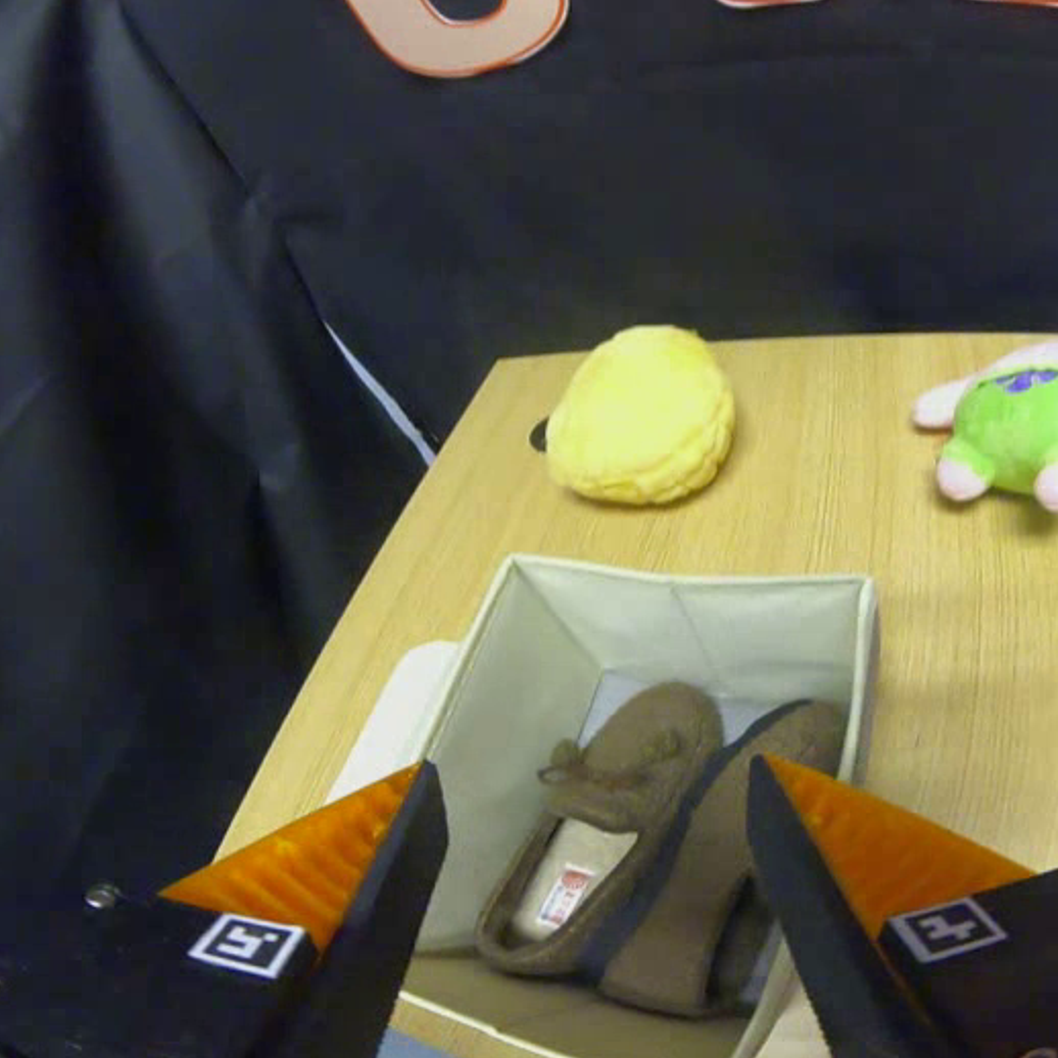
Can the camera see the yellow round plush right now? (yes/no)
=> yes
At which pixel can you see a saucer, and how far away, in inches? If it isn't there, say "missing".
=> missing
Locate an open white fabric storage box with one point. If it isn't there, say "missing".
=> <675, 603>
